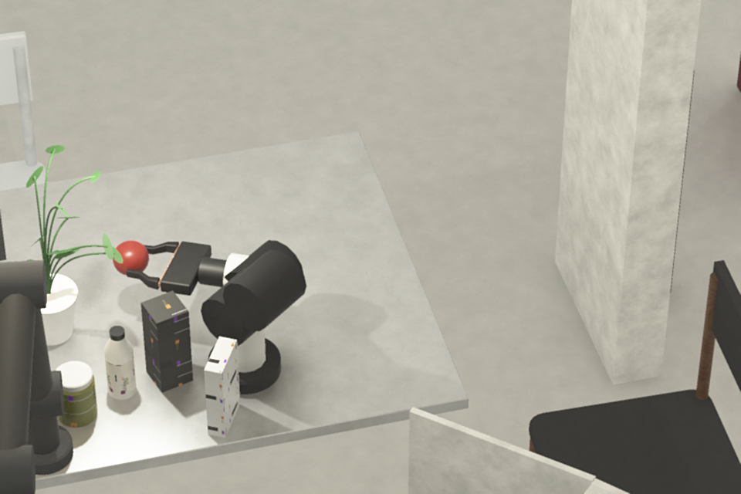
Measure the straight-line distance from the jar at (78,394) to the bottle at (120,365).
Answer:
Straight line: 0.11 meters.
What depth would a depth sensor at the camera report for the jar at (78,394)?
Answer:
4.95 meters or so.
the depth at the box at (167,341)?
Answer:
Somewhere near 5.00 meters.
Tell me how far into the scene the bottle at (120,365) sits, measured from the camera.
Answer:
5.01 meters from the camera.
Is point (49,312) more than 3.5 meters from where the picture was taken? Write 1 for yes and 0 for no.
Answer:
1
